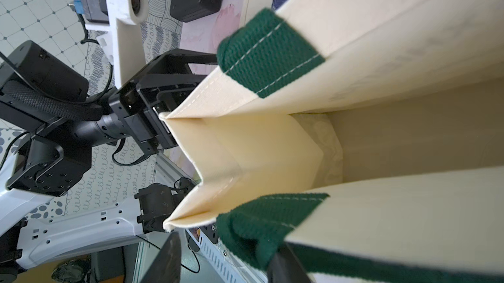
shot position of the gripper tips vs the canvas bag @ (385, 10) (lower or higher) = lower
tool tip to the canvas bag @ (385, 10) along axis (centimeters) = 0.5
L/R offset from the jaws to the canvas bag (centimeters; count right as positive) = 4.6
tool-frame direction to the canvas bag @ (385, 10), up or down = up
